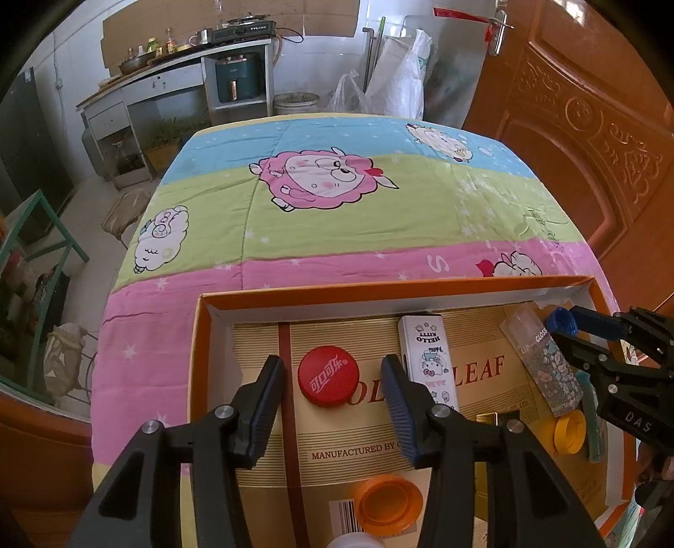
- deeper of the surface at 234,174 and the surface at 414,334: surface at 234,174
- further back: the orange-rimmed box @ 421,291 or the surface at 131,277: surface at 131,277
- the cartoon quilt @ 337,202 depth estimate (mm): 199
